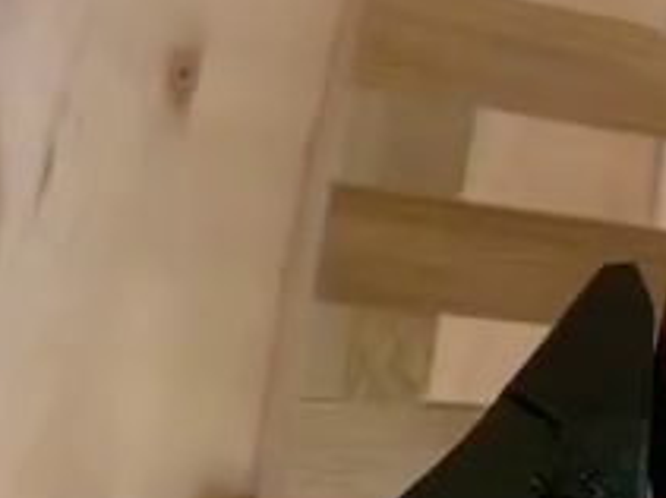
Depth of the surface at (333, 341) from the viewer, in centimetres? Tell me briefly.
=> 13.6 centimeters, roughly.
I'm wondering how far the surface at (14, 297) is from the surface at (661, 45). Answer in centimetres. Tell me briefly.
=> ~20.5 centimeters
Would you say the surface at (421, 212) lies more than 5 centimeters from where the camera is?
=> yes
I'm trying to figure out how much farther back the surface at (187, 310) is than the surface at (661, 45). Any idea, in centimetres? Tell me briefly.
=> by 16.6 centimeters
